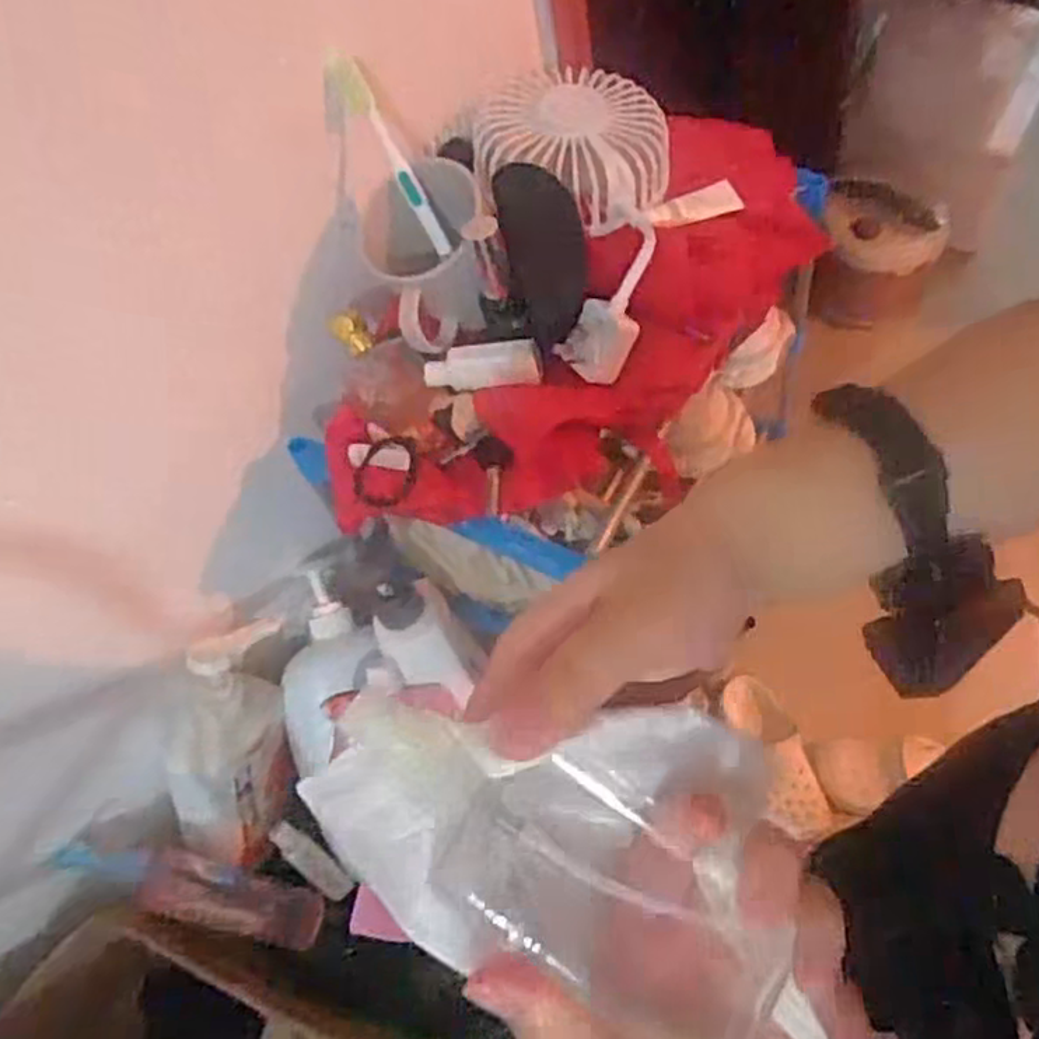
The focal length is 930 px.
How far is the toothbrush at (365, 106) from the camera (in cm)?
61.3
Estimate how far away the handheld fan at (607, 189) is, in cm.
65.1
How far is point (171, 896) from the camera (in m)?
0.676
